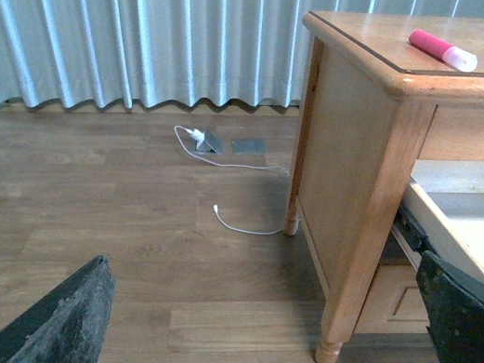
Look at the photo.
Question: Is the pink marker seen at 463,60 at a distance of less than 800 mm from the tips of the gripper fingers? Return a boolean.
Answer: True

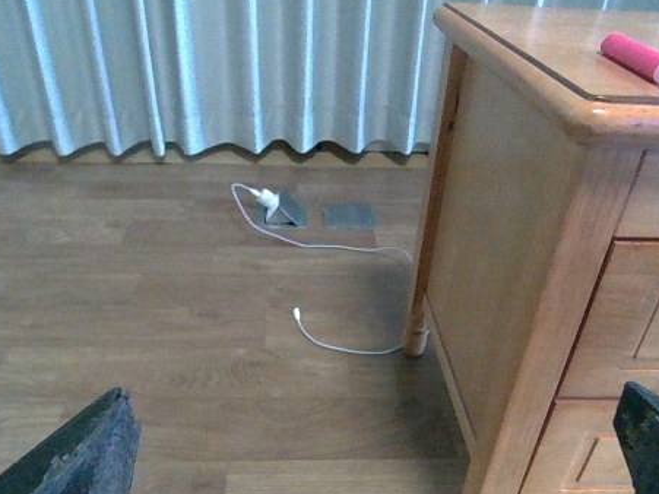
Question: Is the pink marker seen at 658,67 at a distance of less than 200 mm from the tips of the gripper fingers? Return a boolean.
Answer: False

